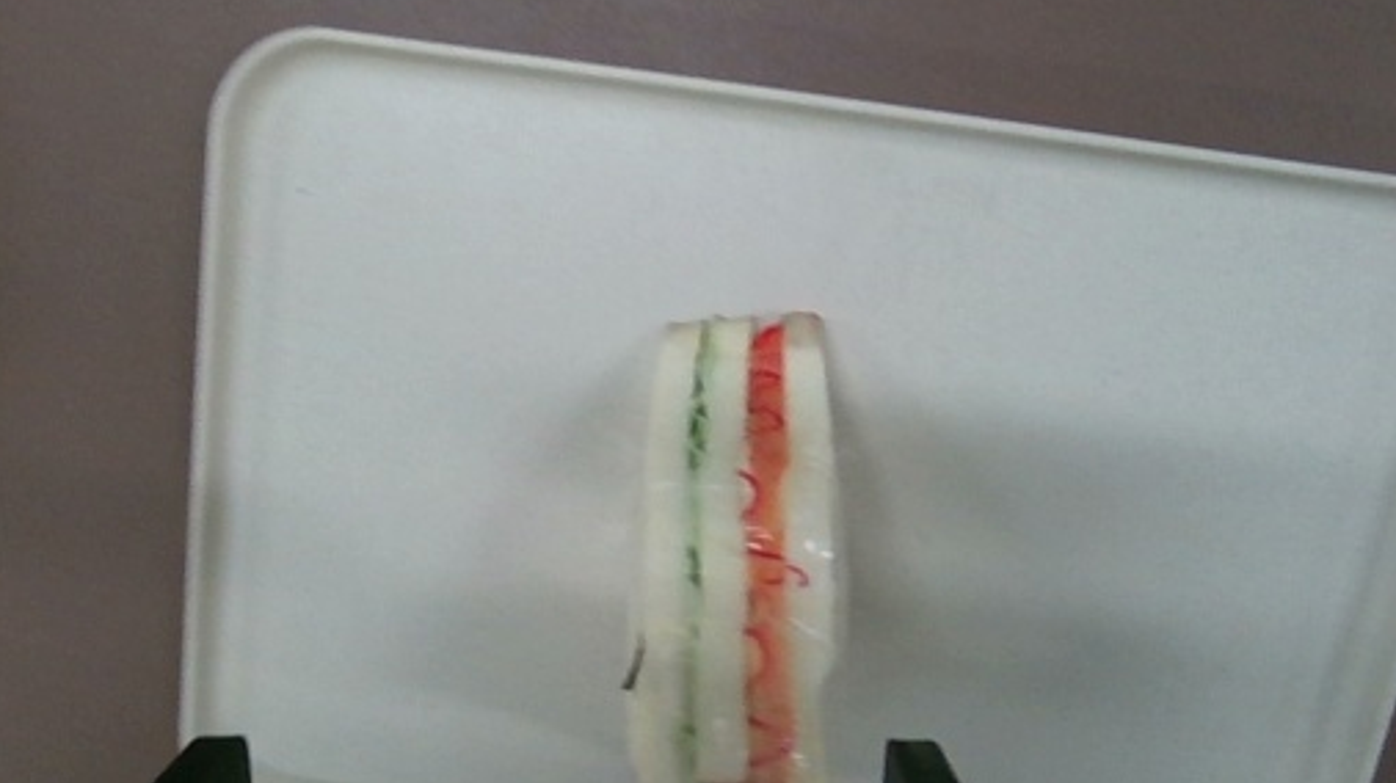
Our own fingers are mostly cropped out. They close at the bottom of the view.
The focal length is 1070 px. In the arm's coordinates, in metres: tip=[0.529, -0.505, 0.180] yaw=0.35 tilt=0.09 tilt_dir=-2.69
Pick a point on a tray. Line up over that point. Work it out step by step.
Tray: pixel (431, 343)
Where the gripper would land: (651, 522)
Error right in the picture: about -0.074 m
Error up in the picture: about 0.042 m
Picture right, in the arm's axes = (cos(yaw), sin(yaw)) = (cos(0.35), sin(0.35)) = (0.939, 0.343)
Picture up, in the arm's axes = (-sin(yaw), cos(yaw)) = (-0.343, 0.939)
Move = error right * picture right + error up * picture up = -0.074 * (0.939, 0.343) + 0.042 * (-0.343, 0.939) = (-0.084, 0.014) m
Target = tip + move = (0.529, -0.505) + (-0.084, 0.014) = (0.445, -0.491) m
Distance to move = sqrt((-0.084)^2 + 0.014^2) = 0.085 m
Already lined up (within 0.02 m)? 0.085 >= 0.02, so no
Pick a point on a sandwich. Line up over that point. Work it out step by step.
Sandwich: pixel (740, 580)
Where the gripper would land: (651, 522)
Error right in the picture: about 0.024 m
Error up in the picture: about -0.013 m
Picture right, in the arm's axes = (cos(yaw), sin(yaw)) = (cos(0.35), sin(0.35)) = (0.939, 0.343)
Picture up, in the arm's axes = (-sin(yaw), cos(yaw)) = (-0.343, 0.939)
Move = error right * picture right + error up * picture up = 0.024 * (0.939, 0.343) + (-0.013) * (-0.343, 0.939) = (0.027, -0.004) m
Target = tip + move = (0.529, -0.505) + (0.027, -0.004) = (0.556, -0.509) m
Distance to move = sqrt(0.027^2 + (-0.004)^2) = 0.027 m
Already lined up (within 0.02 m)? 0.027 >= 0.02, so no
